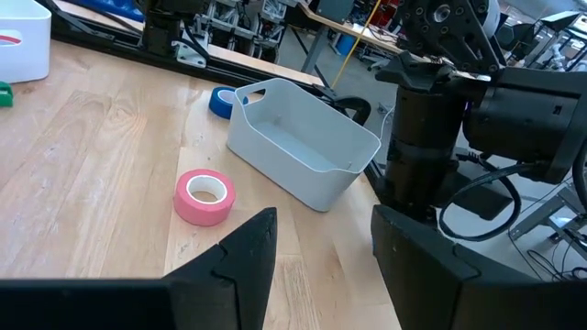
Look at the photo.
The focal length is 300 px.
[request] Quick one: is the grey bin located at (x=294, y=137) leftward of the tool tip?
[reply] yes
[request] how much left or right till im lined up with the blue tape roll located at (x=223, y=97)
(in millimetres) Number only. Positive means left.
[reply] 127
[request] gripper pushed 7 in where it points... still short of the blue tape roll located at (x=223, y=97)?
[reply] yes
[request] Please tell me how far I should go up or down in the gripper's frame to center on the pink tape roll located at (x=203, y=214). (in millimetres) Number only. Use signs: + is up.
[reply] -94
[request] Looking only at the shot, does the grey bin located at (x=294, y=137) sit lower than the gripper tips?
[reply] no
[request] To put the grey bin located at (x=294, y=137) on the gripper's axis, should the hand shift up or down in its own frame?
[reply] down
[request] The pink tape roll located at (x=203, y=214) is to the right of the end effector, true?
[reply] no
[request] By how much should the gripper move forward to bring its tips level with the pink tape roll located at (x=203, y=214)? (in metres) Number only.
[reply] 0.167
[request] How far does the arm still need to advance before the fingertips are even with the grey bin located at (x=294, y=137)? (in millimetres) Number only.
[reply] 396
